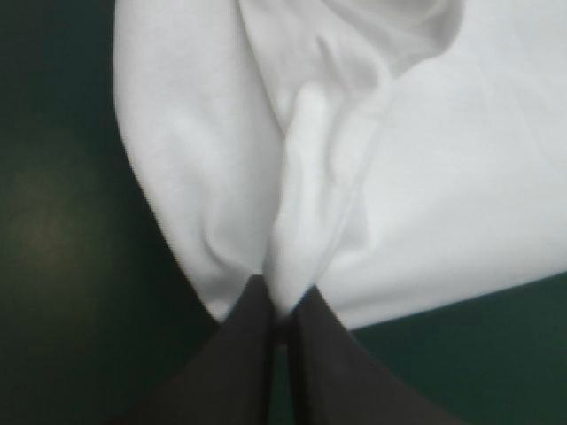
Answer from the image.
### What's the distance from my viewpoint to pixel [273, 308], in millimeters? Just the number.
101

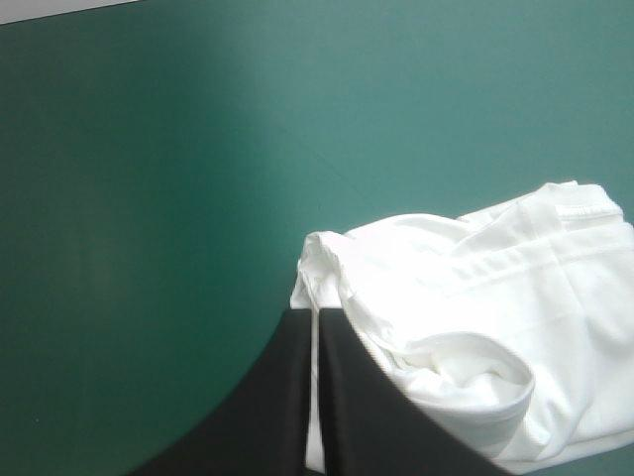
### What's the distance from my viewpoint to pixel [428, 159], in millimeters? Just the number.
430

